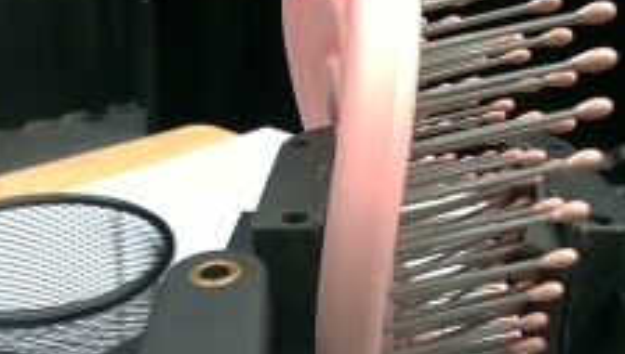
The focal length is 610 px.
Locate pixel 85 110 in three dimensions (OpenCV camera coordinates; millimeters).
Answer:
(-852, -250, 2424)

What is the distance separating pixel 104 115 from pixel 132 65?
226mm

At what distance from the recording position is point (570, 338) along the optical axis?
0.282 feet

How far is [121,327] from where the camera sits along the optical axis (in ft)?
0.69

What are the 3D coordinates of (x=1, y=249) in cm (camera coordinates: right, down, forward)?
(-11.8, 2.8, 24.6)

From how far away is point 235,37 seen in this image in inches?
56.70

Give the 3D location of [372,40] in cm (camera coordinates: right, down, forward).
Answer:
(0.8, -1.7, 7.7)

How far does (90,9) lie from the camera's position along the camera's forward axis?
2.30 metres

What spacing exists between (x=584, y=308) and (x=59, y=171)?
1.775 ft

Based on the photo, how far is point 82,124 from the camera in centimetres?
239.6

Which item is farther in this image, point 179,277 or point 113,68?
point 113,68

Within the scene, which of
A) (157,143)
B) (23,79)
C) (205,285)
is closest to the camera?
(205,285)

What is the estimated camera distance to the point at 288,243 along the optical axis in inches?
3.28

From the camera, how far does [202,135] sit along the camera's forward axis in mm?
679

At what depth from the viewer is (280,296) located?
85 mm

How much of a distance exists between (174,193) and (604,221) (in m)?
0.45

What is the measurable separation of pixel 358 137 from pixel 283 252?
2.0 centimetres

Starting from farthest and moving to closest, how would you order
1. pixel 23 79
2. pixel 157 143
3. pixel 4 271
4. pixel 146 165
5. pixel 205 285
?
pixel 23 79, pixel 157 143, pixel 146 165, pixel 4 271, pixel 205 285

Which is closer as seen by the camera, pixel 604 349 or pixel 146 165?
pixel 604 349

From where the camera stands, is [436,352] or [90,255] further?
[90,255]

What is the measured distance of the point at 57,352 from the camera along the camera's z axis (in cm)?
20.0

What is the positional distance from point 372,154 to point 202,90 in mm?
1467

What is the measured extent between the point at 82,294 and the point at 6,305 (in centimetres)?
3.0
